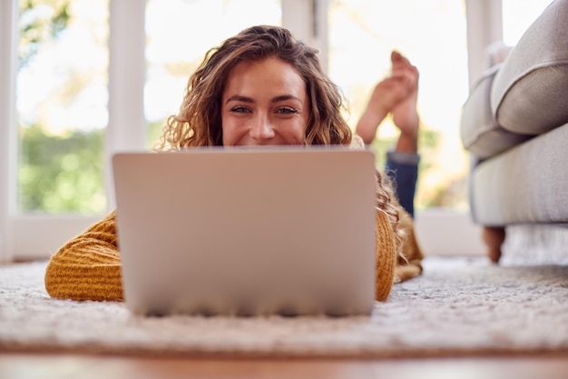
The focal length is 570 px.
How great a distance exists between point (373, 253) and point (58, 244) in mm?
2045

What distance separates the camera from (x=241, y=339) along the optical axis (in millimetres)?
575

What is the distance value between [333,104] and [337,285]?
642 millimetres

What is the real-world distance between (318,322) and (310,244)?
3.7 inches

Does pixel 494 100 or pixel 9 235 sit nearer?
pixel 494 100

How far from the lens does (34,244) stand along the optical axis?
94.7 inches

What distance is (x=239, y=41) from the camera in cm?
118

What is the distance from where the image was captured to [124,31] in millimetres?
2477

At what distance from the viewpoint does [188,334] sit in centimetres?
60

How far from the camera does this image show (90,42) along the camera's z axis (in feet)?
8.26

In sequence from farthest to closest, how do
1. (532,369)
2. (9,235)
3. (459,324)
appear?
(9,235) → (459,324) → (532,369)

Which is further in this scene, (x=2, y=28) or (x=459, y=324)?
(x=2, y=28)

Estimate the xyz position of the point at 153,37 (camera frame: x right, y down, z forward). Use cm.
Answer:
(-57, -67, 251)

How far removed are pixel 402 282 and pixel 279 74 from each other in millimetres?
538

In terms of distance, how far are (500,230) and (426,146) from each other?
2.36ft

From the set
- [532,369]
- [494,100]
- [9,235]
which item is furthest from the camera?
[9,235]

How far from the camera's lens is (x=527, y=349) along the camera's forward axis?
1.82 feet

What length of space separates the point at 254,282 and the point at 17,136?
7.11 ft

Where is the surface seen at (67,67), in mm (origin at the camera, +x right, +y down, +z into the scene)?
(-956, -537, 2520)

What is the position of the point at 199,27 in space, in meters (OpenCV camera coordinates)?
(-0.37, -0.71, 2.51)

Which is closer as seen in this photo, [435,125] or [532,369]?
[532,369]

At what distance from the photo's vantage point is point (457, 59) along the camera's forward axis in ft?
8.00

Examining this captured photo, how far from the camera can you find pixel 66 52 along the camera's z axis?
2.52 metres
